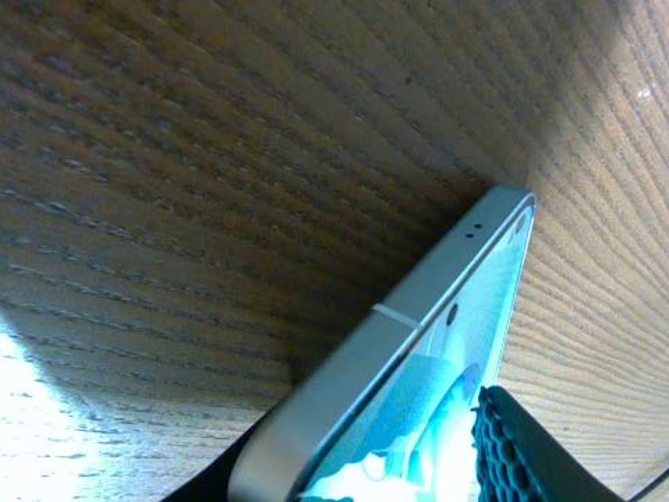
- The gripper tips — how far from the phone?
A) 1.3 in
B) 3.1 in
C) 2.0 in
D) 4.7 in
- A
